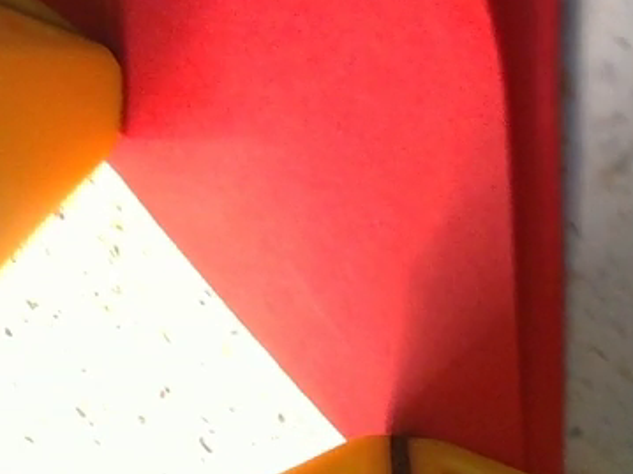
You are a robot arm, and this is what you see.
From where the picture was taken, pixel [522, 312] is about 7 cm away.
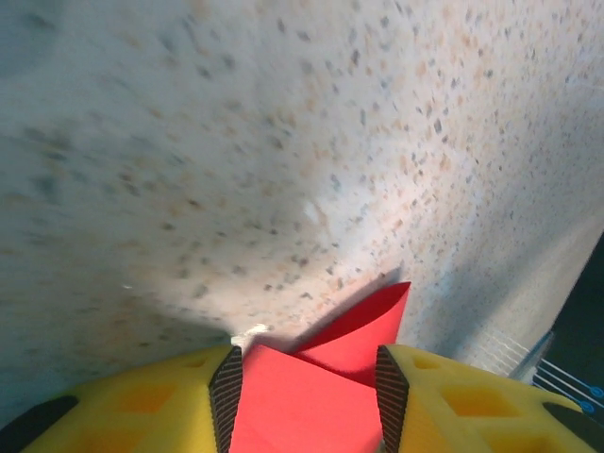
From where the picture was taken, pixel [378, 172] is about 10 cm away.
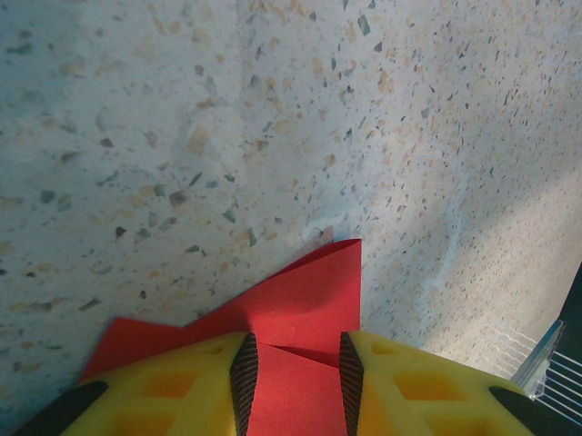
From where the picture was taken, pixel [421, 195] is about 13 cm away.
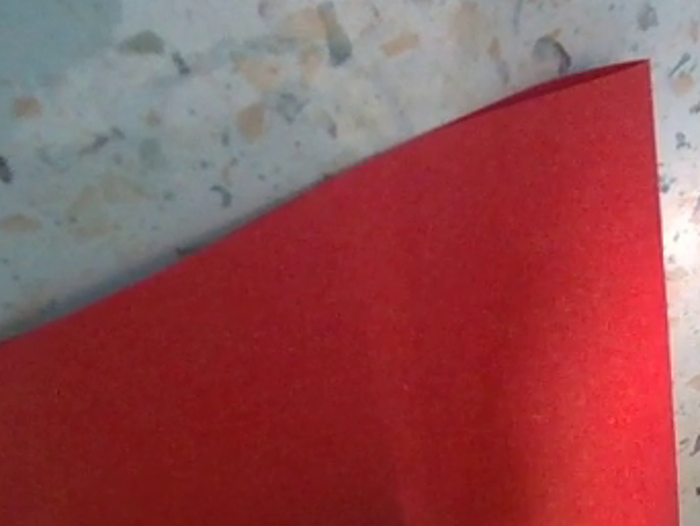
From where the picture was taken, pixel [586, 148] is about 8 cm away.
